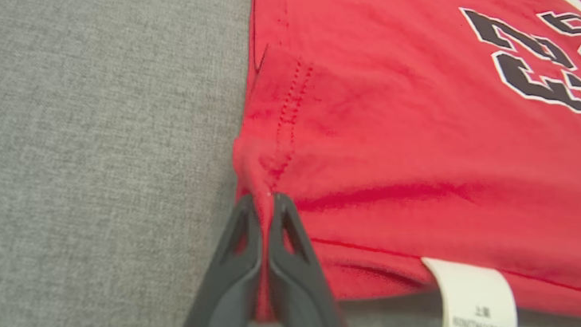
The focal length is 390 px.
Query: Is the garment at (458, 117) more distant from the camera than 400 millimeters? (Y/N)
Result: N
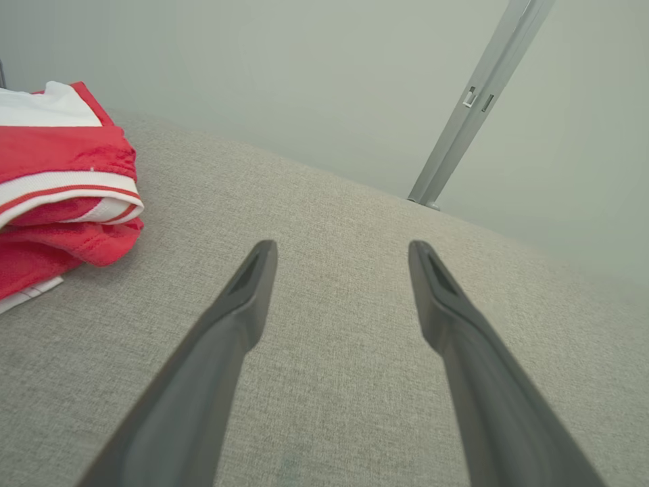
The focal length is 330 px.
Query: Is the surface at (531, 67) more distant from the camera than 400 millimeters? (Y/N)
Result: Y
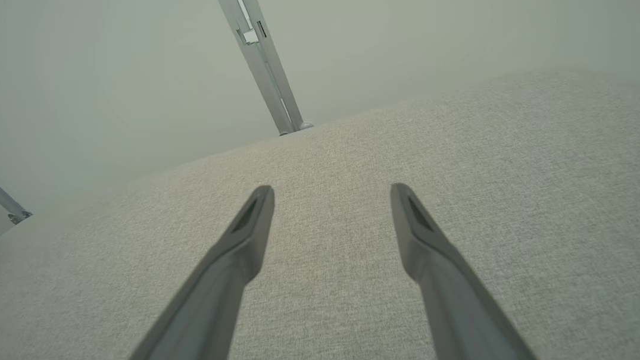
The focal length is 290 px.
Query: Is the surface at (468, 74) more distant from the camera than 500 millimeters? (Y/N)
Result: Y
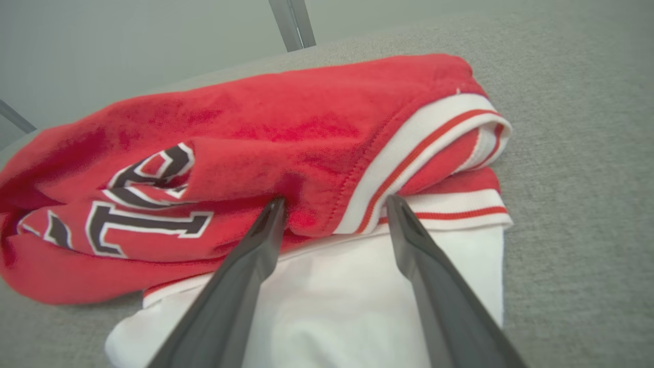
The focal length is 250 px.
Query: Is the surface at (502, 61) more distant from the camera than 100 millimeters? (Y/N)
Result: Y
